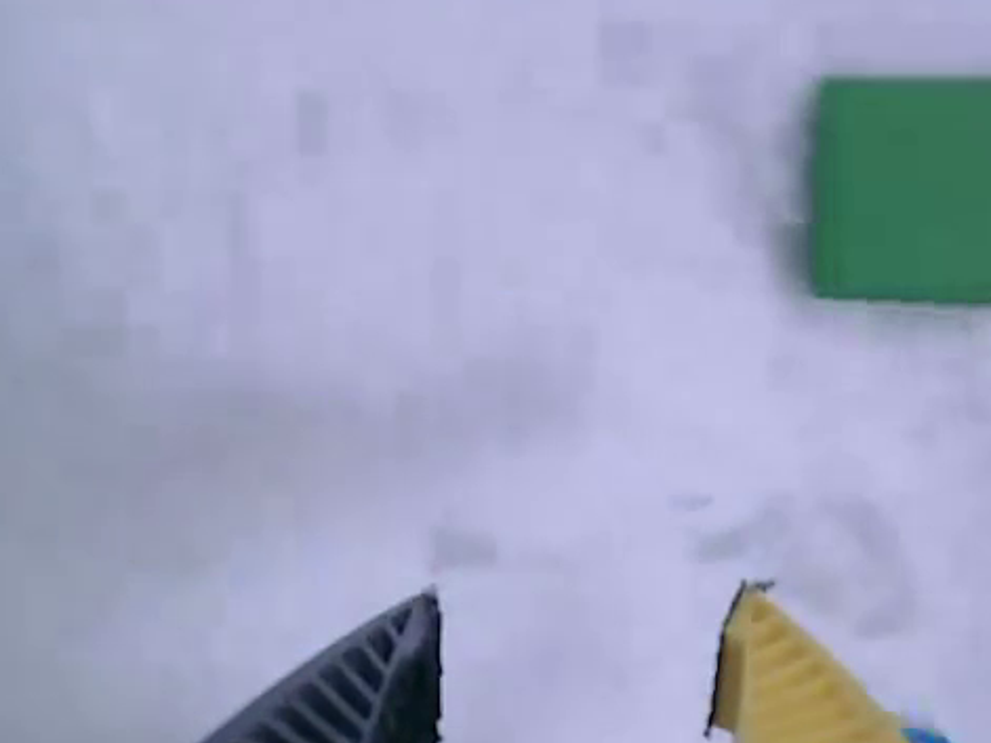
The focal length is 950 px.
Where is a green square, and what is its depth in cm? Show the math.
Location: (920, 184)
Edges: (923, 76), (923, 302)
Apparent size = 302 − 76 = 226 px
Actual size ≈ 3.6 cm
Distance = focal length × actual size ÷ apparent size = 950 × 3.6 ÷ 226 = 15.1 cm
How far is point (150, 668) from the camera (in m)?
0.207
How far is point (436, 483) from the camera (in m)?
0.190
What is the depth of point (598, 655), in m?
0.193
